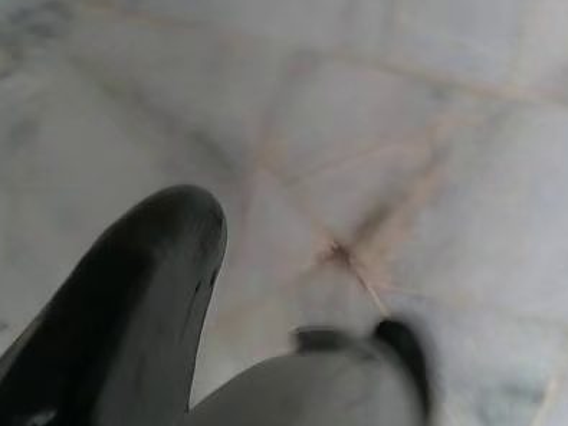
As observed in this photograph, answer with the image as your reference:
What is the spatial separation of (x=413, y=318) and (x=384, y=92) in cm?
25.2

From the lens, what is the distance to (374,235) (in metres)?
0.644

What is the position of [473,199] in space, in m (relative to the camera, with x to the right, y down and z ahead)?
(0.206, -0.015, 0.616)

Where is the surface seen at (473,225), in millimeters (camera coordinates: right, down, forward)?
(205, 13, 616)

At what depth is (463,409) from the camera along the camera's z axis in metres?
0.617

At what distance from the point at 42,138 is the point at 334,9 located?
47.0cm

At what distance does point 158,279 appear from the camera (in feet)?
0.246

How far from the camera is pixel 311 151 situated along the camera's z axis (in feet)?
2.184

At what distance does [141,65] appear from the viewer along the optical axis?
0.807 meters

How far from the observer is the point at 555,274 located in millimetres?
594

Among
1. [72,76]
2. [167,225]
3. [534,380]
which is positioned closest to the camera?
[167,225]

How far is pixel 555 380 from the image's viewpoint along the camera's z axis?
1.944ft

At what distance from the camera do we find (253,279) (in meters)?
0.682

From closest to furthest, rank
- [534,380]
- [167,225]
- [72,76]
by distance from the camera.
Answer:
1. [167,225]
2. [534,380]
3. [72,76]

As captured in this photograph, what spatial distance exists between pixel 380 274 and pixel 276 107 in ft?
0.744

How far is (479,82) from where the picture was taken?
2.021 ft

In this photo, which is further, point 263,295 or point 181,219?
point 263,295

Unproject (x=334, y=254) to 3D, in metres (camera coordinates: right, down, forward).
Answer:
(0.057, 0.046, 0.656)

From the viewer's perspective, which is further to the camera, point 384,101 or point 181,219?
point 384,101

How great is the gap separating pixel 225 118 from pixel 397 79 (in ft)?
0.697

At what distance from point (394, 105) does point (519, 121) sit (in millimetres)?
136

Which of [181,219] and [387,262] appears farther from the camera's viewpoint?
[387,262]

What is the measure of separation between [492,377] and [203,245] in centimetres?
59.0
